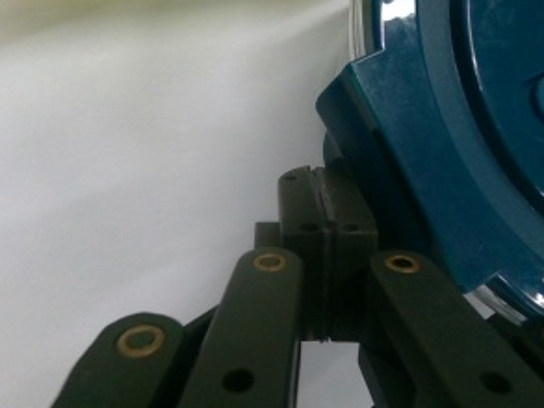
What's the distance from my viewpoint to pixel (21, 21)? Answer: 13.3 centimeters.
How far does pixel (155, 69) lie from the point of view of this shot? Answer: 13.9 centimeters.
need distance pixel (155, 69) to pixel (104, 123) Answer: 2.5 centimeters.
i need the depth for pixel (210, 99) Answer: 14.1 centimeters.
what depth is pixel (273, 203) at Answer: 14.0 centimeters.
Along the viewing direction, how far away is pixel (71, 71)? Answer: 13.3 centimeters.
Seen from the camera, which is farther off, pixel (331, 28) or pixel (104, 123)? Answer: Pixel (331, 28).
